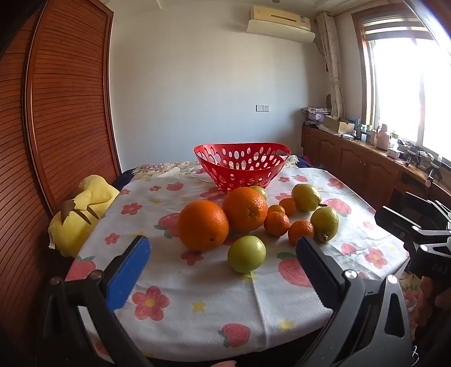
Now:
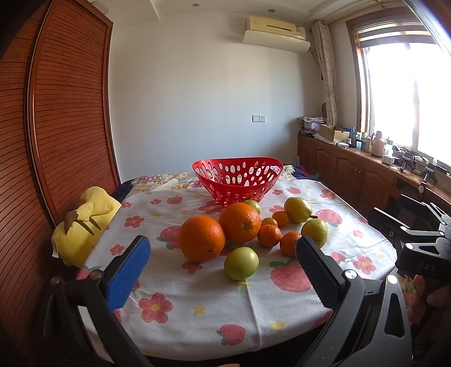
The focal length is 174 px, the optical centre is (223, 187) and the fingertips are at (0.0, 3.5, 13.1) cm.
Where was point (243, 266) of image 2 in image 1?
[248, 257]
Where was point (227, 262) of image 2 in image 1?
[230, 252]
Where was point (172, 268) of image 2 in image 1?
[169, 258]
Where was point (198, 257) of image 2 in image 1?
[198, 246]
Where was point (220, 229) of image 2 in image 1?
[223, 215]
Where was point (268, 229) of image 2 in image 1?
[275, 216]
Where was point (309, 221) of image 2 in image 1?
[318, 209]
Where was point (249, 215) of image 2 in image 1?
[255, 200]
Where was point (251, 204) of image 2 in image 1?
[257, 189]
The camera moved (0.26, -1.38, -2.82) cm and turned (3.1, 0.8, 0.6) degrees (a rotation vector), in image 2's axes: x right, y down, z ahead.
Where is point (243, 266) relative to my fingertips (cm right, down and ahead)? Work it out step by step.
Match in image 1: (248, 257)
Lens distortion: small
Without the rotation = (248, 257) rotated by (-3.1, -0.8, -0.6) degrees = (247, 268)
Disparity in x = 247 - 243 = 4 px, too small to triangulate
Depth by eye ~ 23.3 cm
Right of the camera ~ 2.8 cm
Down from the camera ~ 11.5 cm
Offset = (right, down, depth) - fingertips = (2.8, 11.5, 23.3) - (0.0, 3.5, 13.1) = (2.8, 8.0, 10.2) cm
Between the fingers? no
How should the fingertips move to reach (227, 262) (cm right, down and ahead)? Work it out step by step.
Match in image 1: (230, 252)
Lens distortion: small
Without the rotation = (230, 252) rotated by (-3.1, -0.8, -0.6) degrees = (228, 263)
Disparity in x = 228 - 227 = 1 px, too small to triangulate
Depth by eye ~ 24.4 cm
Right of the camera ~ 0.5 cm
Down from the camera ~ 11.3 cm
Offset = (right, down, depth) - fingertips = (0.5, 11.3, 24.4) - (0.0, 3.5, 13.1) = (0.5, 7.8, 11.3) cm
Between the fingers? no
